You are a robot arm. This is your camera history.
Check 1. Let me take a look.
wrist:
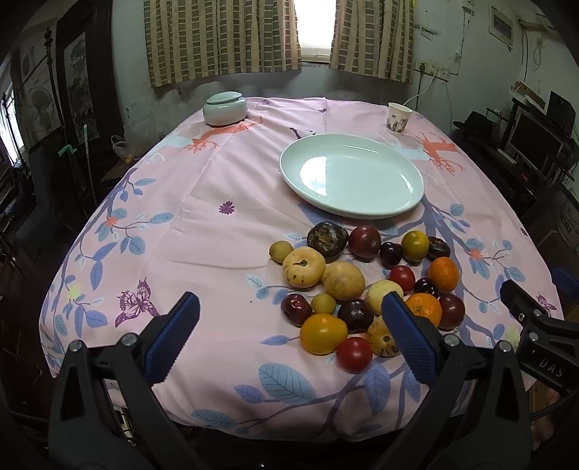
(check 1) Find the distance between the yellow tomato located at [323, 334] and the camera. 0.172 meters
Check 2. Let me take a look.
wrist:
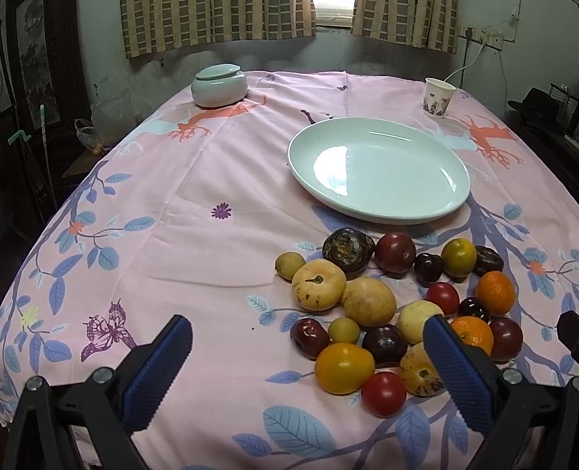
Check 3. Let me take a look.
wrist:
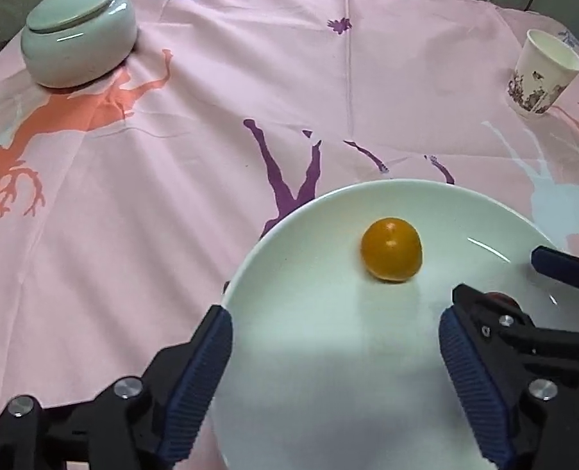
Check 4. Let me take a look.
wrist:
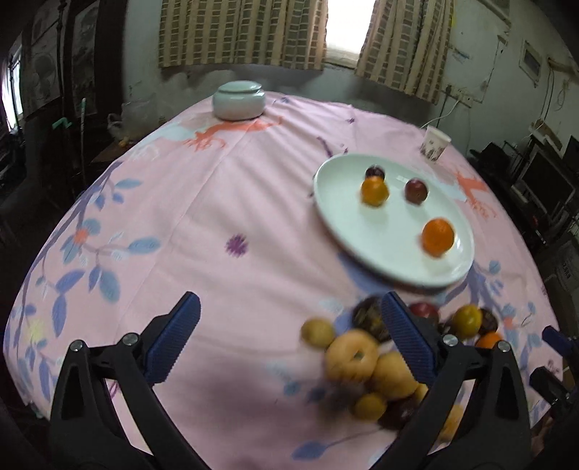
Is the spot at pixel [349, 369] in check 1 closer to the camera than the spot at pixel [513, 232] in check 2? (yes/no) Yes
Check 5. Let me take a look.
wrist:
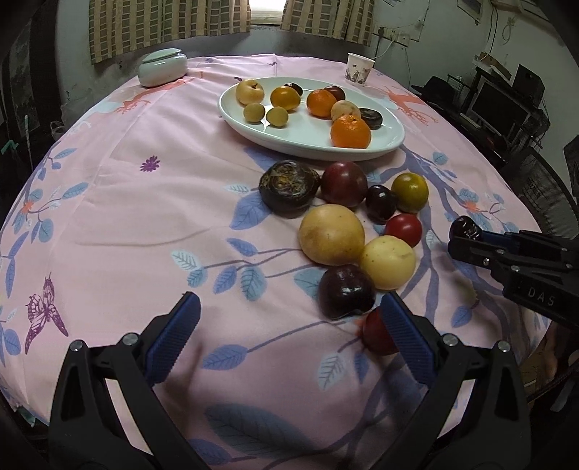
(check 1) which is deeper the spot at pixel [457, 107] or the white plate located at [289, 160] The spot at pixel [457, 107]
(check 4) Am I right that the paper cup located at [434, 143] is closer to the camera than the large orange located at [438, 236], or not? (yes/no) No
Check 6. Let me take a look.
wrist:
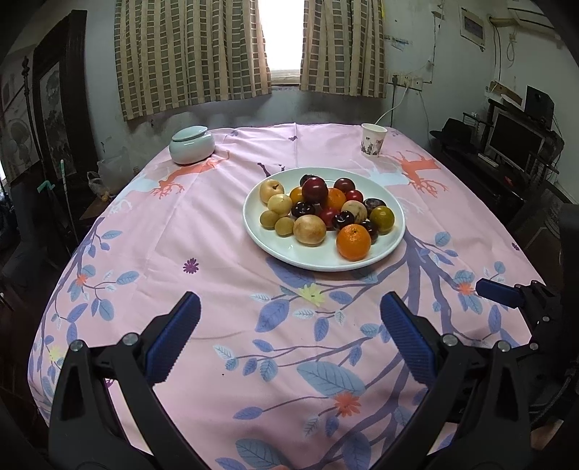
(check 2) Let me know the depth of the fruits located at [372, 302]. 0.209 meters
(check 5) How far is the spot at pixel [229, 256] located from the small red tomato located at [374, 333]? 0.106 meters
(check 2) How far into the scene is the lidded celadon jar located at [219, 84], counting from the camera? 0.559 meters
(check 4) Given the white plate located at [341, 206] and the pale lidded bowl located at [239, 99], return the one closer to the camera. The white plate
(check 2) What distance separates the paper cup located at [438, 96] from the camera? 0.499 meters
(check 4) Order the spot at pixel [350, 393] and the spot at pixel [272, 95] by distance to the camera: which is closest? The spot at pixel [350, 393]
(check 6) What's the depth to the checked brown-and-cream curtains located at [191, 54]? 0.795 meters
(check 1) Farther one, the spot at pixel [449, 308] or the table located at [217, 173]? The table located at [217, 173]
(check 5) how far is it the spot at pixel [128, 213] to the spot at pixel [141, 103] 0.323 meters
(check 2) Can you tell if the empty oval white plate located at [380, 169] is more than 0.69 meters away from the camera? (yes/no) No
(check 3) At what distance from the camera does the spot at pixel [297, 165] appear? 0.299 meters
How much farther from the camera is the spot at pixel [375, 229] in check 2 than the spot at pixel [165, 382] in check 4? 0.175 meters
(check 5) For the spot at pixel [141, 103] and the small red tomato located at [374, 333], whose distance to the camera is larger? The spot at pixel [141, 103]
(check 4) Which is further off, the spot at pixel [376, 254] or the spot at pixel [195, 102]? The spot at pixel [195, 102]
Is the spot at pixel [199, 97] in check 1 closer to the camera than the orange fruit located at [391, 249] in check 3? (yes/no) No
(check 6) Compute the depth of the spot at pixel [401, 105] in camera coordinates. 1.077 meters
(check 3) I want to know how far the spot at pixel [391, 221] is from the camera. 0.235 meters
